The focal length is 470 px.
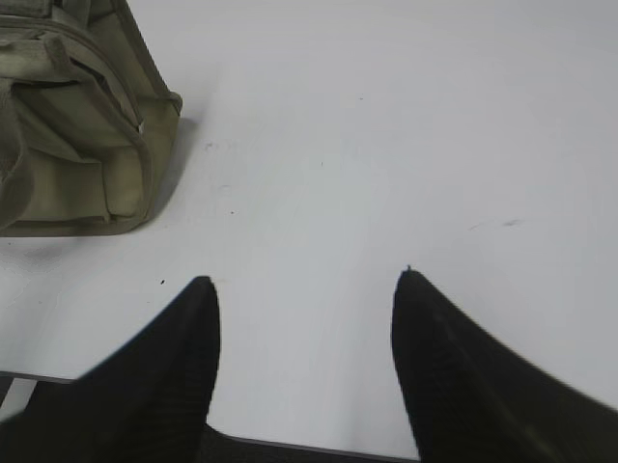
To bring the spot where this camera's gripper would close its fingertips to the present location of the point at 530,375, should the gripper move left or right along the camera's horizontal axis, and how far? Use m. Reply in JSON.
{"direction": "right", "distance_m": 0.036}

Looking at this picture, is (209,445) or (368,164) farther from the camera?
(368,164)

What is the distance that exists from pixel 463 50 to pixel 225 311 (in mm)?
357

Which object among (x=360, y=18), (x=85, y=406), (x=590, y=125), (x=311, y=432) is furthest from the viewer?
(x=360, y=18)

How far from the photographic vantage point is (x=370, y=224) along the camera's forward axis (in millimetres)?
388

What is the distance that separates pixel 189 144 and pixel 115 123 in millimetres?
101

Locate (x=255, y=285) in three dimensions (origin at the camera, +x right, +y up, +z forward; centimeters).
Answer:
(-4.3, -5.6, 36.8)

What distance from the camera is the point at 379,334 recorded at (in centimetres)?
33.4

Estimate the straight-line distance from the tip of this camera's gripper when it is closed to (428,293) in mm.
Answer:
33

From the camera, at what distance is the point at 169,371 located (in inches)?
3.28

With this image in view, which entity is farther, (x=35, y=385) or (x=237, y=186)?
(x=237, y=186)

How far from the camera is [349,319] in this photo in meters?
0.343

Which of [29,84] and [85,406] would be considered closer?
[85,406]

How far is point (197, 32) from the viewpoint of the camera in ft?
1.870

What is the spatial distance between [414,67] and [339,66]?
0.078 m

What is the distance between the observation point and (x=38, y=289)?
391 mm

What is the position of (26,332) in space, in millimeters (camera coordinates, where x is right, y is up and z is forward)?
(-220, -92, 370)

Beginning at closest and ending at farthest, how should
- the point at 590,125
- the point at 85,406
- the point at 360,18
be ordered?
1. the point at 85,406
2. the point at 590,125
3. the point at 360,18

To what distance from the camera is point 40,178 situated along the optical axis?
0.377 meters

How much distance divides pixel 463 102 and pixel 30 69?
1.179 feet

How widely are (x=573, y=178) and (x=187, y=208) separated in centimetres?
32.5

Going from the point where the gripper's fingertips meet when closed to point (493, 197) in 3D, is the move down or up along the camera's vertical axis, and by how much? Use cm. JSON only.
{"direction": "up", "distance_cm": 3.9}

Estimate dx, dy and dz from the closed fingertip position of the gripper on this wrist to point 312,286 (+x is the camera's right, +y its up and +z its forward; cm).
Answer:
(0.2, -3.1, 24.1)

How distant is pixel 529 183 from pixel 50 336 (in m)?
0.398

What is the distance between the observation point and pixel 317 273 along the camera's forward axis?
1.206 ft

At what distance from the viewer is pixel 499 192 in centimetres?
39.0

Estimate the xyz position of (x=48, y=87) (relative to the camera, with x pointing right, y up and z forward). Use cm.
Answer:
(-18.7, 9.0, 34.1)
